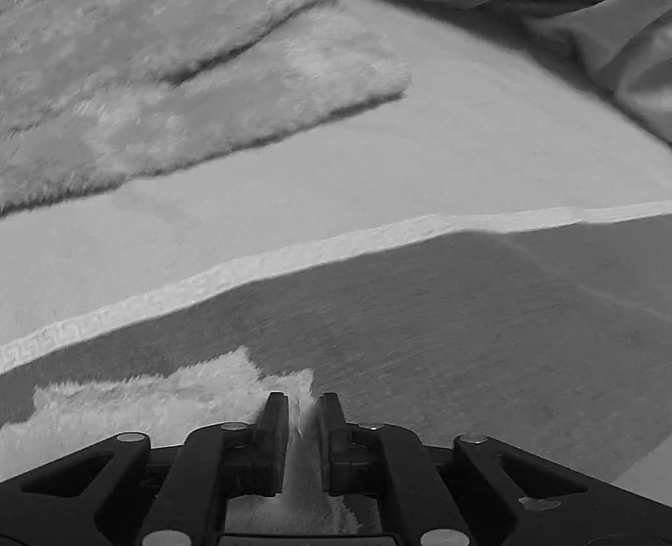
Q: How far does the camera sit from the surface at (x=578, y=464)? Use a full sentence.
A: The z-distance from the camera to the surface at (x=578, y=464) is 178 mm.
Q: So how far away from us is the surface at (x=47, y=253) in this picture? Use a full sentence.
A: The distance from the camera to the surface at (x=47, y=253) comes out to 193 mm.
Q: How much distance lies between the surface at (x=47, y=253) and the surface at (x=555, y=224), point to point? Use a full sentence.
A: The vector from the surface at (x=47, y=253) to the surface at (x=555, y=224) has a length of 277 mm.
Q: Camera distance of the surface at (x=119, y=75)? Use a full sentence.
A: In this image, the depth of the surface at (x=119, y=75) is roughly 231 mm.
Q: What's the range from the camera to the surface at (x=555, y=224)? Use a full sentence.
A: The surface at (x=555, y=224) is at a depth of 262 mm.
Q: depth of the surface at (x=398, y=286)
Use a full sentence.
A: In this image, the depth of the surface at (x=398, y=286) is roughly 214 mm.
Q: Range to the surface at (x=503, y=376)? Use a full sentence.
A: Measured from the camera, the surface at (x=503, y=376) is 197 mm away.
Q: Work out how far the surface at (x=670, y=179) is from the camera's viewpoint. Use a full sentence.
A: From the viewpoint of this photo, the surface at (x=670, y=179) is 336 mm away.
